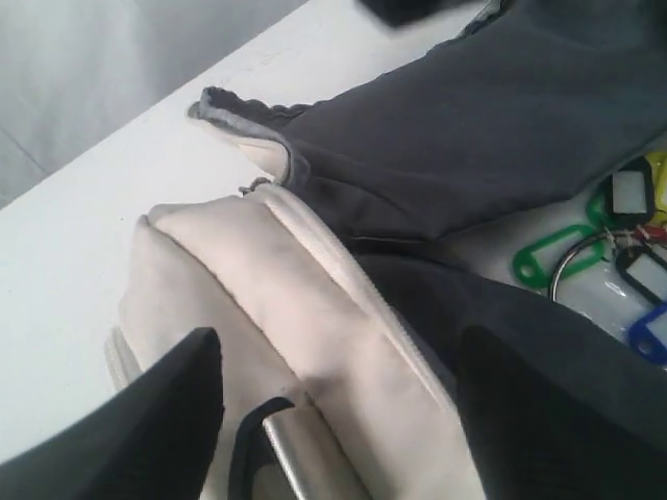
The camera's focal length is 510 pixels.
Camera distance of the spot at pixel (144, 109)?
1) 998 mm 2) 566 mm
2) 566 mm
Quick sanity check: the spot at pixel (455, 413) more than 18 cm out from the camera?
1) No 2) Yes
1) No
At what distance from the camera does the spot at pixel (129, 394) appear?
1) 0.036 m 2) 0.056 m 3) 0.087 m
3) 0.087 m
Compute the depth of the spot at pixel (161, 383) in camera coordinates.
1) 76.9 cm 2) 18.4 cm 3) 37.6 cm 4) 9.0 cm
4) 9.0 cm
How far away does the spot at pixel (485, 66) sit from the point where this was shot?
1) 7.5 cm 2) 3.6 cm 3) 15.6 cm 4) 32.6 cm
4) 32.6 cm
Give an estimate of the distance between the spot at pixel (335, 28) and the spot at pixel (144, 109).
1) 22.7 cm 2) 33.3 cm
1) 22.7 cm
